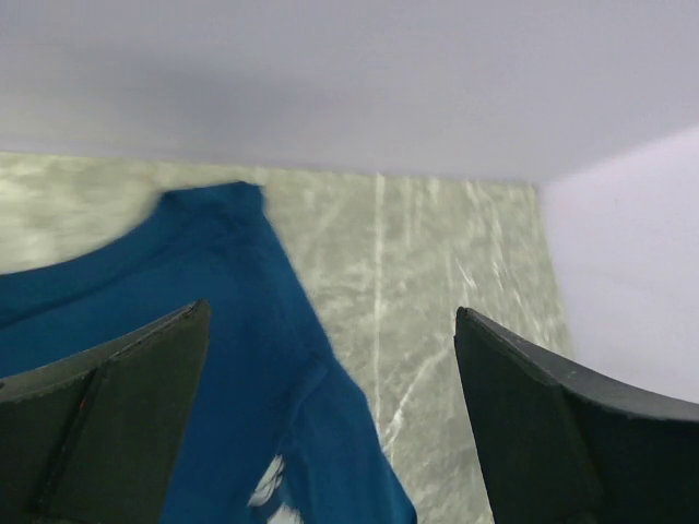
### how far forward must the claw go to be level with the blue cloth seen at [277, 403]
Something like 5.8 cm.

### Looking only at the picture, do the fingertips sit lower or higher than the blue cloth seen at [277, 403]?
In the picture, the fingertips appear higher than the blue cloth seen at [277, 403].

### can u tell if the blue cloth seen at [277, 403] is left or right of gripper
It's left for the blue cloth seen at [277, 403].

